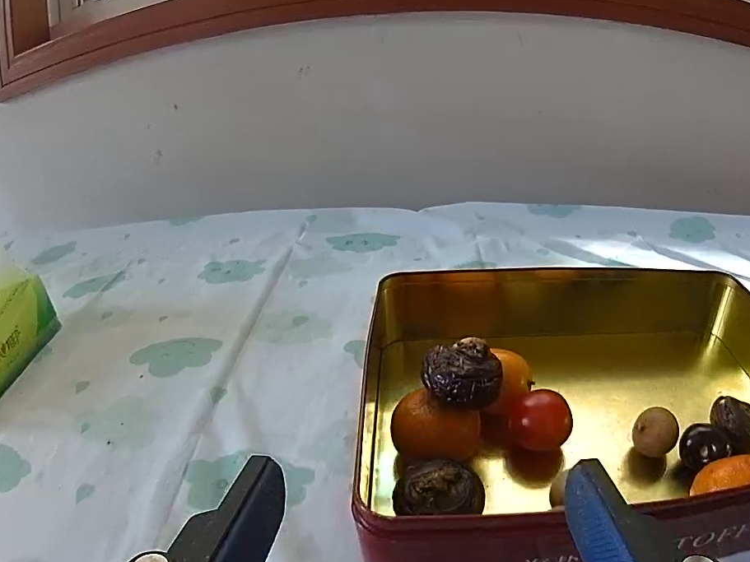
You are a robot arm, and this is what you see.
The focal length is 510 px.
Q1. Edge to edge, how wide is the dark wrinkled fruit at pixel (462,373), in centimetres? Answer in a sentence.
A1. To grasp the dark wrinkled fruit at pixel (462,373), the gripper must open about 3.5 centimetres.

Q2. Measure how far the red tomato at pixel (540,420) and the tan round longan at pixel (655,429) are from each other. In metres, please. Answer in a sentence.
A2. The 3D distance between the red tomato at pixel (540,420) and the tan round longan at pixel (655,429) comes to 0.059 metres.

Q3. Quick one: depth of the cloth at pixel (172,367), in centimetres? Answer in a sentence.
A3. The cloth at pixel (172,367) has a depth from the camera of 30.6 centimetres.

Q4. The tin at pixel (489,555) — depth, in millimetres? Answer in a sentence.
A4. The distance from the camera to the tin at pixel (489,555) is 162 millimetres.

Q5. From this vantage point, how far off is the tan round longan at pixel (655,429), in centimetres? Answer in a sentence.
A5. In this image, the depth of the tan round longan at pixel (655,429) is roughly 22.5 centimetres.

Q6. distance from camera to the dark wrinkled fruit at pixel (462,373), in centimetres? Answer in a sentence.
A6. Seen from the camera, the dark wrinkled fruit at pixel (462,373) lies at a depth of 21.4 centimetres.

